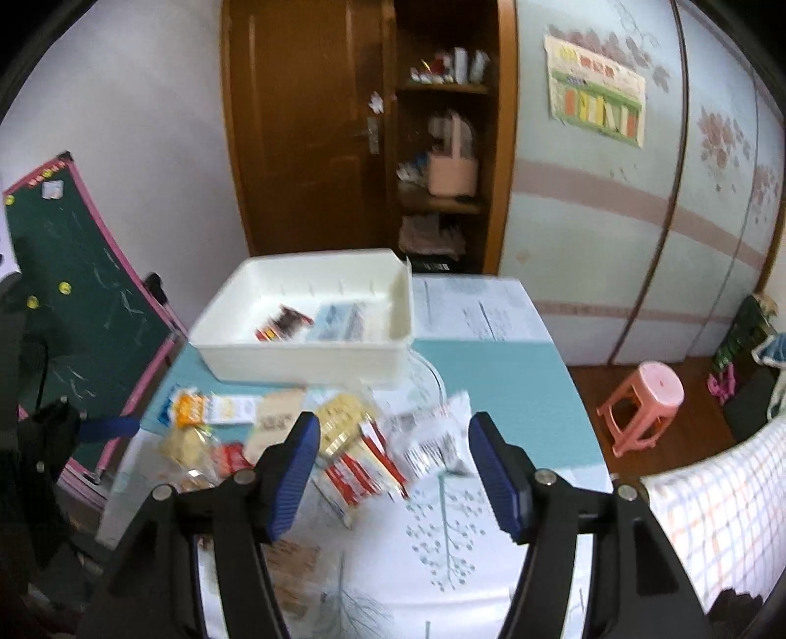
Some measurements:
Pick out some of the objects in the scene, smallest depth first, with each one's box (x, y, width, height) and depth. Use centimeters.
- red snack package: [214, 442, 39, 37]; 27.8 cm
- red snack package: [313, 434, 94, 94]; 28.1 cm
- clear plastic food package: [375, 391, 102, 91]; 28.5 cm
- yellow snack package: [172, 391, 87, 37]; 31.2 cm
- yellow snack package: [314, 393, 62, 65]; 33.2 cm
- white plastic bin: [190, 250, 223, 135]; 44.2 cm
- blue and white packet: [306, 302, 59, 40]; 46.6 cm
- pink basket: [428, 115, 50, 82]; 93.1 cm

